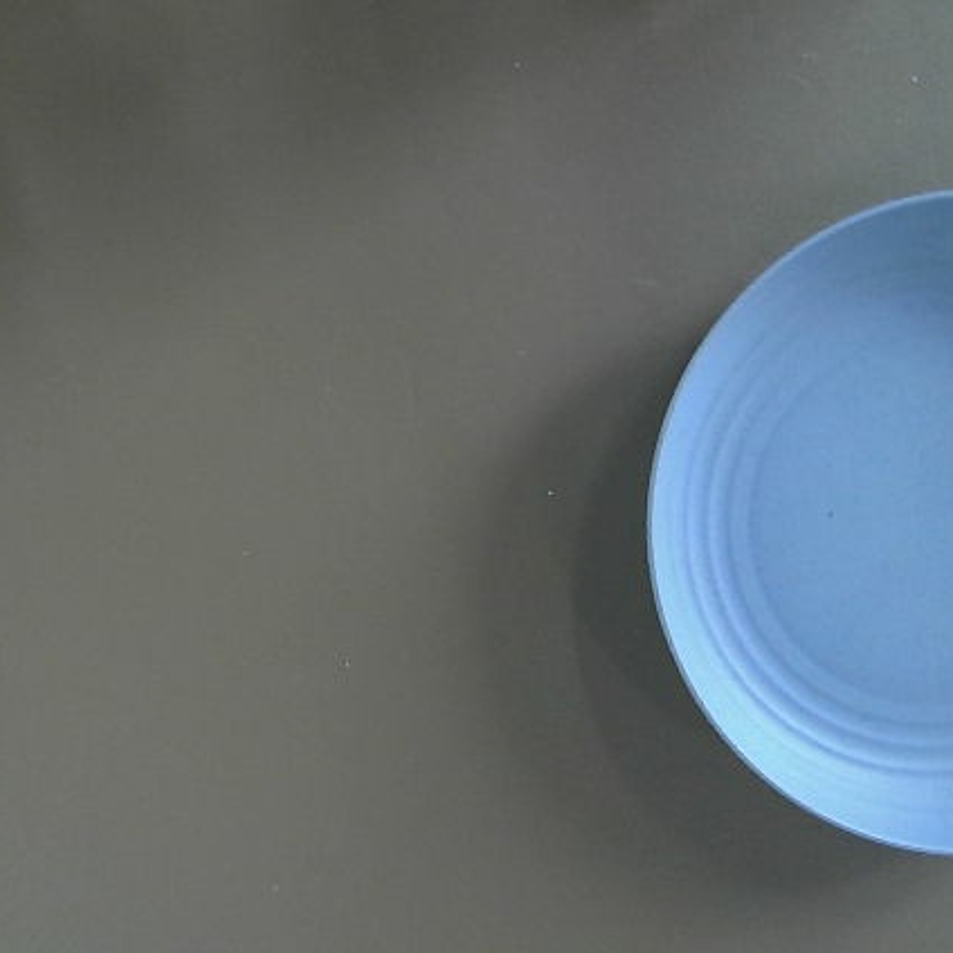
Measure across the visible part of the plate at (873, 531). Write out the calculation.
Real span ≈ 21.0 cm
Edge pixels: (849, 216), (849, 830)
Span in pixels = 830 - 216 = 614 px
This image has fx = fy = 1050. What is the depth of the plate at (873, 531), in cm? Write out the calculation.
Depth = focal length × real span / span in pixels = 1050 × 21.0 / 614 = 35.9 cm
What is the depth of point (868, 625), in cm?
38.0
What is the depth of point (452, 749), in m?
0.38
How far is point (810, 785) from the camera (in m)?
0.36
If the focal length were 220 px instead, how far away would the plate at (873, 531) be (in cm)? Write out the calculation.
Depth = focal length × real span / span in pixels = 220 × 21.0 / 614 = 7.5 cm
